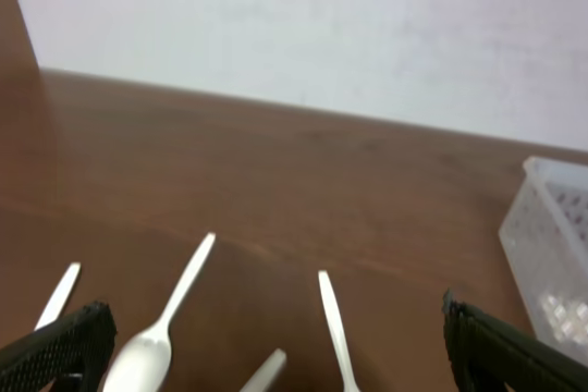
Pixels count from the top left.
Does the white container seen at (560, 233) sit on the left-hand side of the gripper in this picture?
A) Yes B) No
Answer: B
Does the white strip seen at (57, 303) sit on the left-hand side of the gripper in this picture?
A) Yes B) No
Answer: A
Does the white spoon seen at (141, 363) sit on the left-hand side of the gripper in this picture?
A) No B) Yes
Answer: B
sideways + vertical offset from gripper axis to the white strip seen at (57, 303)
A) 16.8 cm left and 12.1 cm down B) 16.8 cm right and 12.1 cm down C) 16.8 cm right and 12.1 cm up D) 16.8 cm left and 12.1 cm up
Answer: A
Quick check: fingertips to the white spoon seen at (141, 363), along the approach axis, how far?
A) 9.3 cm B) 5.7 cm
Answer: A
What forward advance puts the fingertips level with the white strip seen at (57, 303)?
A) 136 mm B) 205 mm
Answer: A
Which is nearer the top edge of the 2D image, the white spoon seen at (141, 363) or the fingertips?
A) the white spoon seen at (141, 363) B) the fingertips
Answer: B
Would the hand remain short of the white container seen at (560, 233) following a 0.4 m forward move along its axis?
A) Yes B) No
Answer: B
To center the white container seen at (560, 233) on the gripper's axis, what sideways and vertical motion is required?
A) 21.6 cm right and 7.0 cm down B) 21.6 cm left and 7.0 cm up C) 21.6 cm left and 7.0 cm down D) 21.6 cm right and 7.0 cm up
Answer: A
